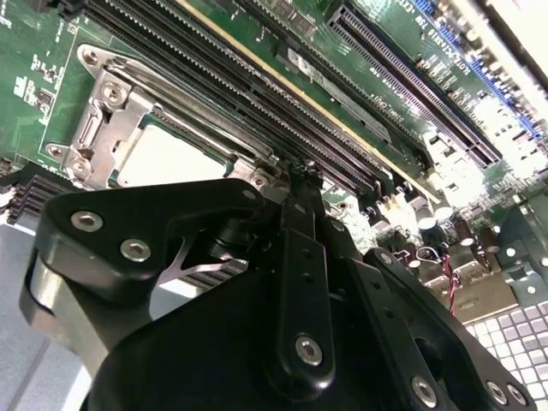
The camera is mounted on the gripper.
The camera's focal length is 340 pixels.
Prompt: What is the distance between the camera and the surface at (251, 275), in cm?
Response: Around 9 centimetres

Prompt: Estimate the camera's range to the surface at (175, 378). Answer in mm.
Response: Around 56 millimetres

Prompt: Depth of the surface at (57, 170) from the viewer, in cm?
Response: Around 17 centimetres

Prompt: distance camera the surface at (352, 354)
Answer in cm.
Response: Around 8 centimetres

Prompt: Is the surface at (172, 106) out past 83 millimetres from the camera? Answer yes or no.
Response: Yes

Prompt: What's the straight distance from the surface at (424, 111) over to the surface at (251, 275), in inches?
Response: Around 3 inches

